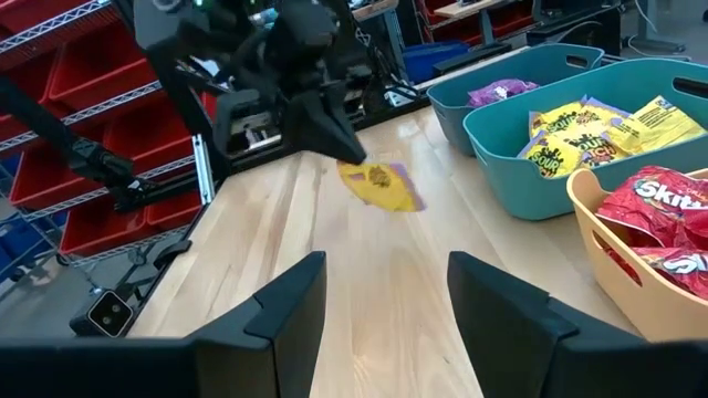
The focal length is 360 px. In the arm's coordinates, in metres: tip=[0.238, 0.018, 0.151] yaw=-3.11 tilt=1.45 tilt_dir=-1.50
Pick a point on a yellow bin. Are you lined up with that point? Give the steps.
Yellow bin: at (667, 313)
Going straight down, the gripper lands: below the picture
Offset right in the picture ≈ 0.111 m
Offset up in the picture ≈ 0.039 m
Picture right, in the arm's axes = (cos(yaw), sin(yaw)) = (cos(-3.11), sin(-3.11)) = (-1.000, -0.032)
Picture up, in the arm's axes = (-sin(yaw), cos(yaw)) = (0.032, -1.000)
Move = offset right * picture right + offset up * picture up = 0.111 * (-1.000, -0.032) + 0.039 * (0.032, -1.000) = (-0.110, -0.043) m
New position = tip + move = (0.238, 0.018) + (-0.110, -0.043) = (0.128, -0.025) m
Distance to move = sqrt((-0.110)^2 + (-0.043)^2) = 0.118 m
Lined up (within 0.02 m)? 0.118 >= 0.02, so no
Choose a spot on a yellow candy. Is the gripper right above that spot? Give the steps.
Yellow candy: at (556, 156)
Going straight down, the gripper lands: below the picture
Offset right in the picture ≈ 0.155 m
Offset up in the picture ≈ 0.238 m
Picture right, in the arm's axes = (cos(yaw), sin(yaw)) = (cos(-3.11), sin(-3.11)) = (-1.000, -0.032)
Picture up, in the arm's axes = (-sin(yaw), cos(yaw)) = (0.032, -1.000)
Move = offset right * picture right + offset up * picture up = 0.155 * (-1.000, -0.032) + 0.238 * (0.032, -1.000) = (-0.147, -0.243) m
New position = tip + move = (0.238, 0.018) + (-0.147, -0.243) = (0.091, -0.225) m
Distance to move = sqrt((-0.147)^2 + (-0.243)^2) = 0.284 m
Lined up (within 0.02 m)? 0.284 >= 0.02, so no
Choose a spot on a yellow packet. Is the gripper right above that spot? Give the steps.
Yellow packet: at (659, 126)
Going straight down, the gripper lands: below the picture
Offset right in the picture ≈ 0.238 m
Offset up in the picture ≈ 0.224 m
Picture right, in the arm's axes = (cos(yaw), sin(yaw)) = (cos(-3.11), sin(-3.11)) = (-1.000, -0.032)
Picture up, in the arm's axes = (-sin(yaw), cos(yaw)) = (0.032, -1.000)
Move = offset right * picture right + offset up * picture up = 0.238 * (-1.000, -0.032) + 0.224 * (0.032, -1.000) = (-0.231, -0.232) m
New position = tip + move = (0.238, 0.018) + (-0.231, -0.232) = (0.007, -0.214) m
Distance to move = sqrt((-0.231)^2 + (-0.232)^2) = 0.327 m
Lined up (within 0.02 m)? 0.327 >= 0.02, so no
